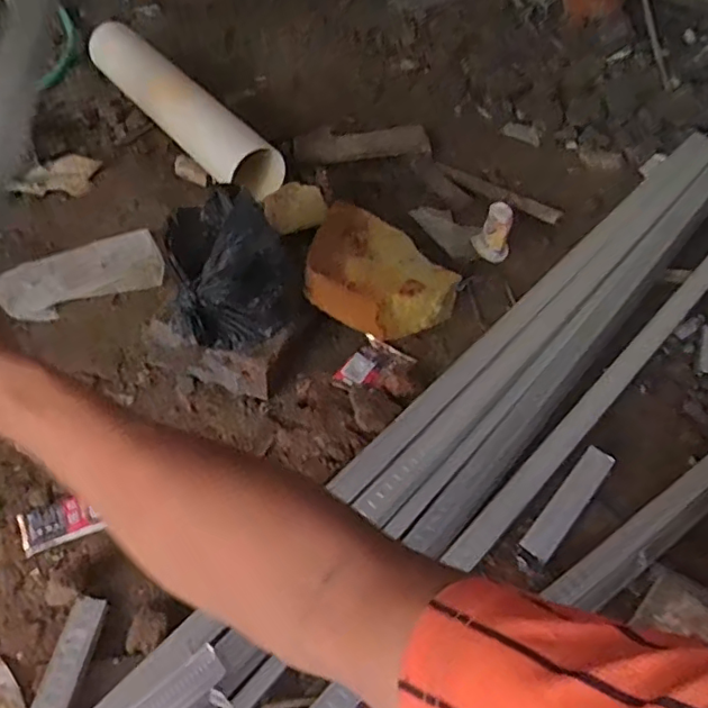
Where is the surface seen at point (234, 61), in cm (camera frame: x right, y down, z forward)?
(-28.2, -69.0, 149.5)

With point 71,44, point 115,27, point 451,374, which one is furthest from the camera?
point 71,44

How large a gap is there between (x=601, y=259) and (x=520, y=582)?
507mm

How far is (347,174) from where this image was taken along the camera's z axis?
117.5cm

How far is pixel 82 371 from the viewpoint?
931mm

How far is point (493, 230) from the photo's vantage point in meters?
1.078

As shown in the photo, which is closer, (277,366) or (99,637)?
(99,637)

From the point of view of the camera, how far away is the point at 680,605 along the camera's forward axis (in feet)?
2.236

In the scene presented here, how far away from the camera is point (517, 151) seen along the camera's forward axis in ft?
4.711

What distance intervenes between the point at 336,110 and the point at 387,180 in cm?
35.1

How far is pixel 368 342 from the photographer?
97.2cm

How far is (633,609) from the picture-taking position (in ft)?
2.215

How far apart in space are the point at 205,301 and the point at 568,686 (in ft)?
2.371

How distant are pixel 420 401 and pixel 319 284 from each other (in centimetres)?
27.6

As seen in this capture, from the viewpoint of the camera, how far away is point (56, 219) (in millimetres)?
1160

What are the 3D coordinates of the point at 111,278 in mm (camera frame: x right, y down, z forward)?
(-399, -125, 1044)

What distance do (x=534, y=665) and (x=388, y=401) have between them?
670 millimetres

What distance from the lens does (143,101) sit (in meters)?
1.308

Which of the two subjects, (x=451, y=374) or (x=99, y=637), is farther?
(x=451, y=374)

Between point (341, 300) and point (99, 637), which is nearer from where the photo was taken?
point (99, 637)

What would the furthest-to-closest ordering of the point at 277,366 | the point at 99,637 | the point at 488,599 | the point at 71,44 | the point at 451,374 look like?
the point at 71,44 → the point at 451,374 → the point at 277,366 → the point at 99,637 → the point at 488,599

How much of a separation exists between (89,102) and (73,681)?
1.166 meters

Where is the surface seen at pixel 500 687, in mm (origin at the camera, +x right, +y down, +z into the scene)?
(49, 112, 213)
